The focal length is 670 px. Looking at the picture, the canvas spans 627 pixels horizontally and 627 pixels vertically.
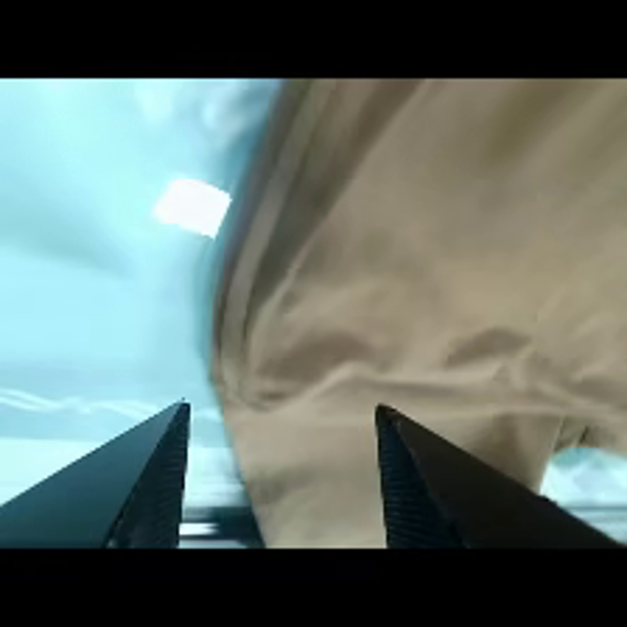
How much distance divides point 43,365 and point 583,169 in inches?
6.63

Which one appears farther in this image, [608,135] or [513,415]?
[513,415]

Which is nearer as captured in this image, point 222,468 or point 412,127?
point 412,127

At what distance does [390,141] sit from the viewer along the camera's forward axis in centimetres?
16.9

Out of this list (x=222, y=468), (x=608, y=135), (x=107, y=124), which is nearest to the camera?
(x=107, y=124)

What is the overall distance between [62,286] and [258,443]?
0.395ft

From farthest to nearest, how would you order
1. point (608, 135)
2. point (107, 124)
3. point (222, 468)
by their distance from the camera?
1. point (222, 468)
2. point (608, 135)
3. point (107, 124)

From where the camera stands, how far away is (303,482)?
307 mm

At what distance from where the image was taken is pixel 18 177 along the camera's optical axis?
144 mm

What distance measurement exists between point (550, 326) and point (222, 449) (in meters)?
0.138

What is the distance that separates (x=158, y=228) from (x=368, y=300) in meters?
0.078

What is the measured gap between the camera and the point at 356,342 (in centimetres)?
23.3

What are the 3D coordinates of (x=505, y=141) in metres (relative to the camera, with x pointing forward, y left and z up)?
(0.181, -0.057, 0.049)

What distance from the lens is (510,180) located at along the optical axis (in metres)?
0.194

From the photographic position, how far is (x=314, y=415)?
0.261 m

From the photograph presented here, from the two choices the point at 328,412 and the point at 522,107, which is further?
the point at 328,412

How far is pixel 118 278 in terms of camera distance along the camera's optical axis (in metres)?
0.175

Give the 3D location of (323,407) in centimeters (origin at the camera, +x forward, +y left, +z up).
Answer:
(25.7, -1.2, -3.2)

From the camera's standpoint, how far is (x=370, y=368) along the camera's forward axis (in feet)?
0.811

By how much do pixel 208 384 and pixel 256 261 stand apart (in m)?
0.057

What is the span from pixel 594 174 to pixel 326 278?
0.088m

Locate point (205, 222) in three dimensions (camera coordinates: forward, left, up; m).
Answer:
(0.169, 0.022, 0.026)

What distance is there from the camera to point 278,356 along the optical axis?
0.224 metres
